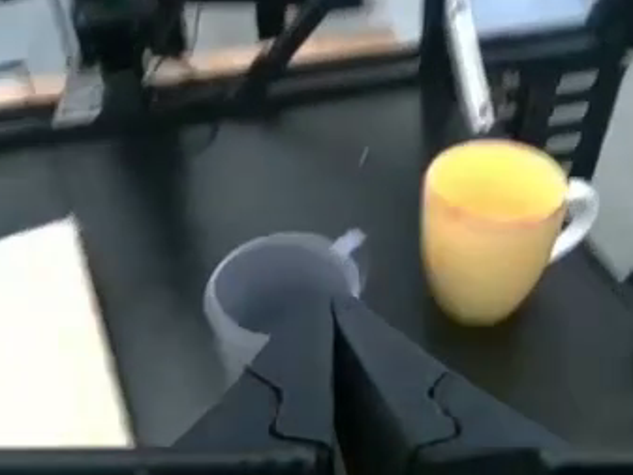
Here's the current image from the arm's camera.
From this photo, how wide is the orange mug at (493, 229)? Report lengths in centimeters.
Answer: Looks like 8.4 centimeters.
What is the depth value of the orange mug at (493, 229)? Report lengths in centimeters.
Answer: Approximately 36.2 centimeters.
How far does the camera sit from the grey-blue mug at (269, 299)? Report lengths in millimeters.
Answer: Maybe 394 millimeters.
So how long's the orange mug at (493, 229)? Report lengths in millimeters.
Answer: It measures roughly 128 millimeters.
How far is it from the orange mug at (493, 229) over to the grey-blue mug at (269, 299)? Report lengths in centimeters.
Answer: Estimated: 14.4 centimeters.
